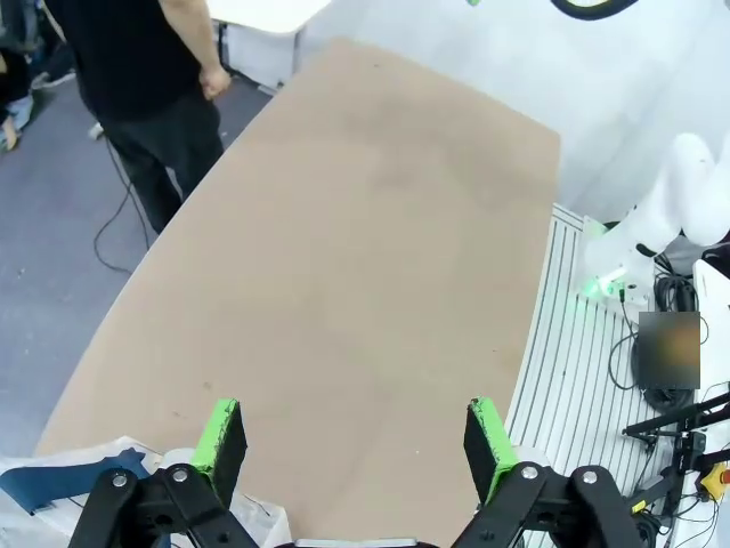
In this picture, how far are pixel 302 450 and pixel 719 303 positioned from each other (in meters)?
1.13

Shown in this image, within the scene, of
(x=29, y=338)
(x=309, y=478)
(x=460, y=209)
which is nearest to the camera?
(x=309, y=478)

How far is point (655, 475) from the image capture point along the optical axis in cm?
73.0

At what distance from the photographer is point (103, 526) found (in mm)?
70

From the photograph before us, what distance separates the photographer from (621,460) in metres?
0.73

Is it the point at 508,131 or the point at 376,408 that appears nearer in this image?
the point at 376,408

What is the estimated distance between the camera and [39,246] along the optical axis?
1336mm

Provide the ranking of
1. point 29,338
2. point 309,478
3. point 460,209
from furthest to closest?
1. point 29,338
2. point 460,209
3. point 309,478

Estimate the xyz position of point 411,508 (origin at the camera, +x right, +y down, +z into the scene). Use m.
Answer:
(0.052, 0.289, 0.510)

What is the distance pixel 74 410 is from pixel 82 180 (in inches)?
60.29

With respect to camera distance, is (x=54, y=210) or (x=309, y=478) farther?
(x=54, y=210)

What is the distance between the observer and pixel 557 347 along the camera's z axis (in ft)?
2.68

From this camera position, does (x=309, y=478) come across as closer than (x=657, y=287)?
Yes

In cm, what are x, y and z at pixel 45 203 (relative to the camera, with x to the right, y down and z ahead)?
(-148.7, -41.9, 141.5)

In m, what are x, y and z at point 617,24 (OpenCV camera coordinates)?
(0.788, -0.875, 0.951)

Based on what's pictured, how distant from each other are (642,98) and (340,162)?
1.18 meters

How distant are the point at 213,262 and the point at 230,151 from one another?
8.93 inches

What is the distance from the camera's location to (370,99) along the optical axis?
799 millimetres

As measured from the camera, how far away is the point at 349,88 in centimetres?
80.3

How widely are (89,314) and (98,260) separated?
9.33 inches

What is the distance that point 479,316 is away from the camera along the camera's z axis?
64.7 centimetres

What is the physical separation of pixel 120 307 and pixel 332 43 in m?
0.76

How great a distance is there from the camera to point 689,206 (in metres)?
0.60
